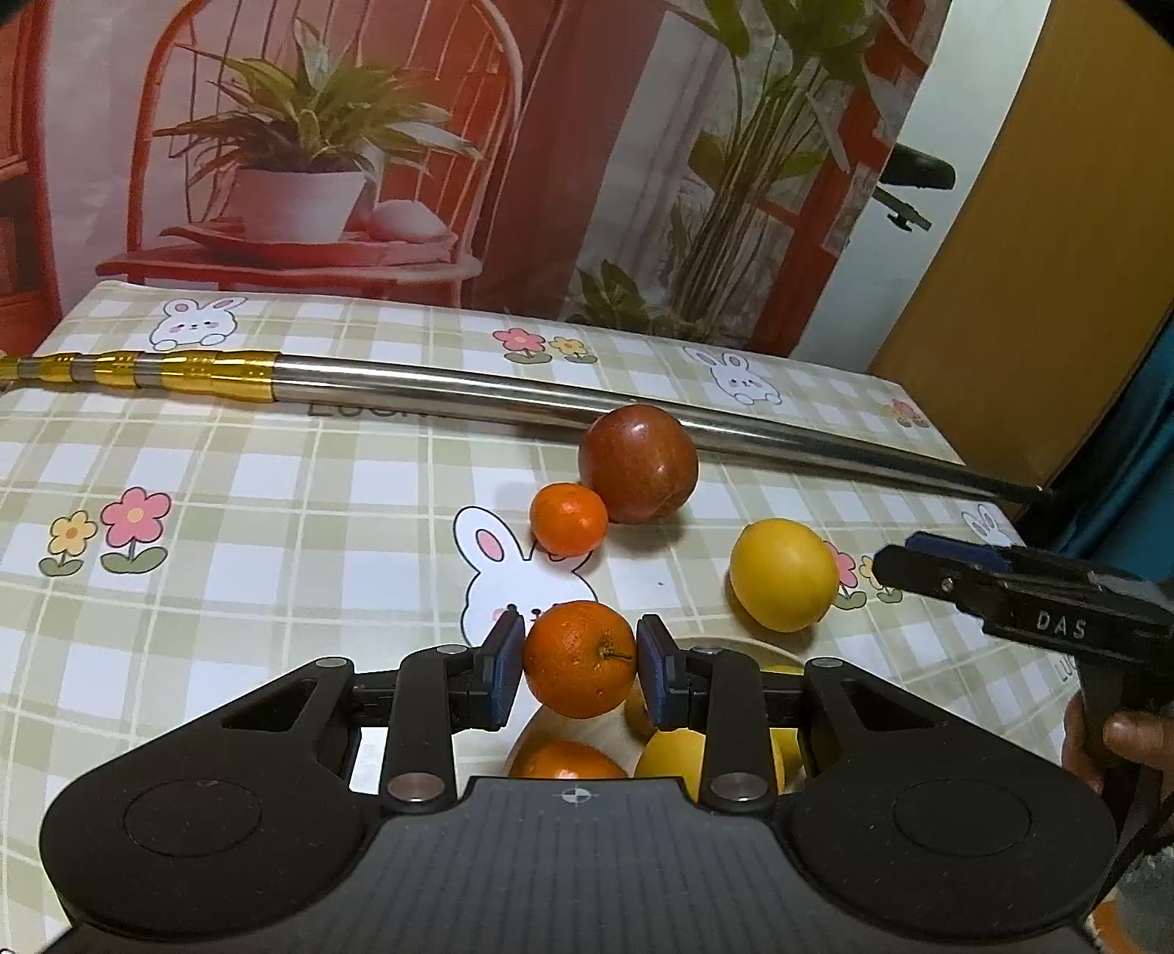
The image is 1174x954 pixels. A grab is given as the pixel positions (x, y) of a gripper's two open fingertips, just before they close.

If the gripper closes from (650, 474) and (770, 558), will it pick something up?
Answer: No

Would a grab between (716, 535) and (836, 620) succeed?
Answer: Yes

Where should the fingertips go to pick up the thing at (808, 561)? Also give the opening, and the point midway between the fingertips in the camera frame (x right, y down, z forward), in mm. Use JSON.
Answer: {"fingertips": [[704, 542], [839, 632]], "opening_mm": 90, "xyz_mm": [104, 49, 272]}

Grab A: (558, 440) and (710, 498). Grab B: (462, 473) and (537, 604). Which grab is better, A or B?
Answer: A

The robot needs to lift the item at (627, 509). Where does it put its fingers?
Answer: [[575, 424], [665, 536]]

